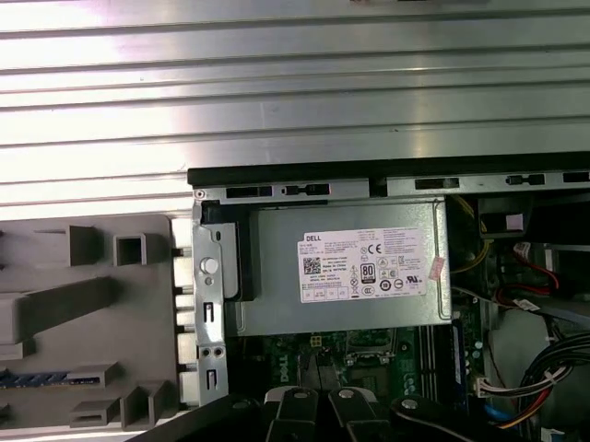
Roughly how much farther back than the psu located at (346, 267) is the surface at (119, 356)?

146 mm

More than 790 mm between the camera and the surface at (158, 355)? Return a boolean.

false

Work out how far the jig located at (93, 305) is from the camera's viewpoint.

344 mm

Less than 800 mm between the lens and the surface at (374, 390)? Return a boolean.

true

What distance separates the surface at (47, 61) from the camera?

385 mm

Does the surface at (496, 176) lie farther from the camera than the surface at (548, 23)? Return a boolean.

false

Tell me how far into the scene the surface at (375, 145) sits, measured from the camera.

390 mm

